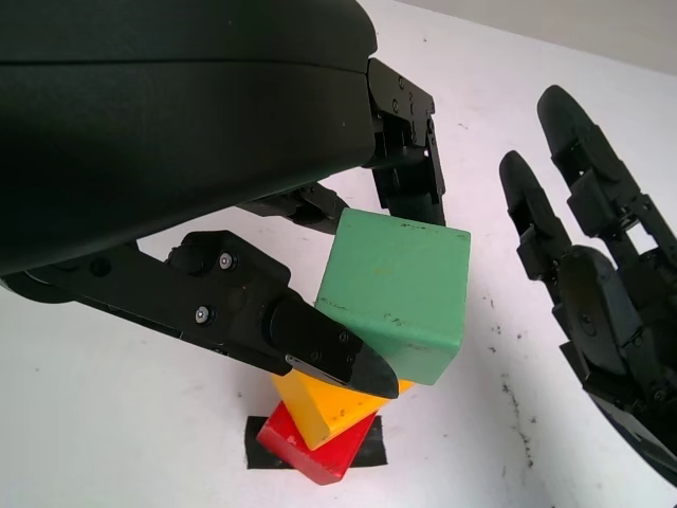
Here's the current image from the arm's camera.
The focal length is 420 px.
I need to know: is the yellow block at pixel x=322, y=400 nearer the camera than the red block at pixel x=332, y=459 is?
Yes
How far is the point at x=516, y=389 beyond the point at x=145, y=395 as seen from the camera? (in inches) Reply in plain English.
The depth of the point at x=516, y=389 minus the depth of the point at x=145, y=395 comes out to 2 inches.
Distance of the point at x=592, y=436 from the lens? (in inches) Reply in plain English.
Along the camera's viewing axis, the point at x=592, y=436 is 11 inches out.
Can you tell if the point at x=663, y=139 is more than 10 inches away from the camera?
Yes
